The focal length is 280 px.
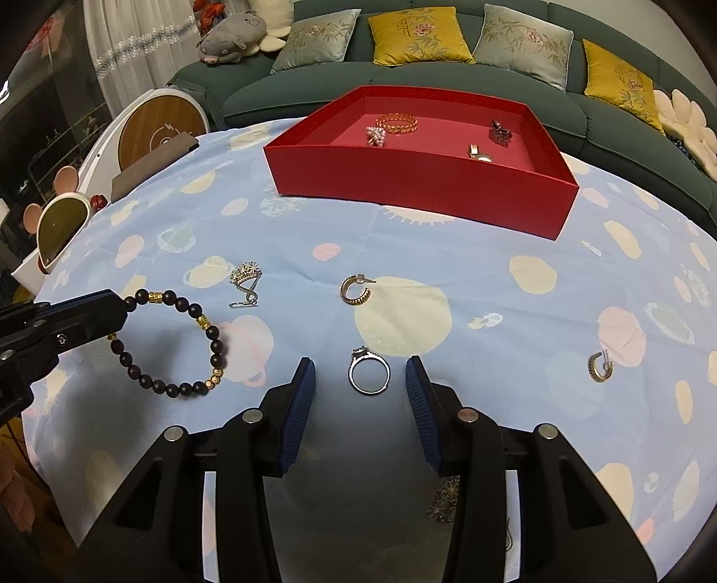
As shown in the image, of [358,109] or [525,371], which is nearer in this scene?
[525,371]

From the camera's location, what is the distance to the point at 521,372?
0.115m

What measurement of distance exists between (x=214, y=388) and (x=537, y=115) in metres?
0.909

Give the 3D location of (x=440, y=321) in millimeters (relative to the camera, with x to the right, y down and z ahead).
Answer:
(43, 16, 140)

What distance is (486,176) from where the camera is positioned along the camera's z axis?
0.152 meters

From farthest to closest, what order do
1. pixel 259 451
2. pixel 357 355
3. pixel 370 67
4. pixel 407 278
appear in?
pixel 370 67 > pixel 407 278 > pixel 357 355 > pixel 259 451

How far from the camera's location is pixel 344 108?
11.52 inches

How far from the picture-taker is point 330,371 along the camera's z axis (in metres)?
0.130

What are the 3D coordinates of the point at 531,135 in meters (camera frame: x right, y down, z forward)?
(0.200, -0.180, 0.236)

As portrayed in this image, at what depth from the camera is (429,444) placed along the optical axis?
77 millimetres

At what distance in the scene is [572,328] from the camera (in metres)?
0.123

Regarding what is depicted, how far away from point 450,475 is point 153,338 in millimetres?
194

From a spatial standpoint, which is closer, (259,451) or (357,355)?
(259,451)

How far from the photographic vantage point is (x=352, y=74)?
744mm

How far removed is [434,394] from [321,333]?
0.072 metres

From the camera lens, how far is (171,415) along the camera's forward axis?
0.119 metres

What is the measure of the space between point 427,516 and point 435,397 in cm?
5.6
